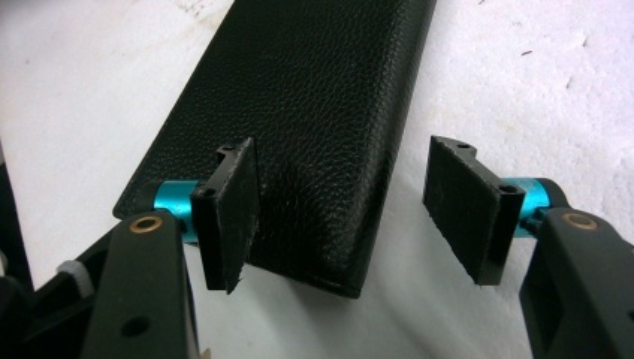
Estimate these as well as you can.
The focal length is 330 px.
Operator: If I'm looking through this camera, how far away is the case @ (314,112)? [cm] Answer in a sentence.
Robot: The camera's distance to the case @ (314,112) comes out to 11.3 cm.
Operator: Along the viewing direction, how far away is point (470,331)? [cm] Answer in a sentence.
Robot: Relative to the camera, point (470,331) sits at a depth of 8.8 cm.
Operator: Distance from camera to point (74,90) minus distance to point (298,115): what is it? [cm] Answer in a sentence.
Robot: The depth offset of point (74,90) relative to point (298,115) is 8.9 cm.
Operator: When you look at this photo, can you tell me which of the two, point (434,109) or point (106,97), is positioned farther away from the camera that took it? Answer in a sentence.
Robot: Seen from the camera, of point (434,109) and point (106,97) the further one is point (106,97).
Operator: Let me know the depth of point (586,171). [cm] Answer in a sentence.
Robot: The z-distance from the camera to point (586,171) is 9.6 cm.
Operator: How far into the scene is point (337,81), counting from the camera? [cm] Answer in a sentence.
Robot: From the viewpoint of this photo, point (337,81) is 11.5 cm away.
Operator: How long would a straight line from the case @ (314,112) to point (106,97) be? [cm] Answer in a sentence.
Robot: The distance from the case @ (314,112) to point (106,97) is 14.4 cm.
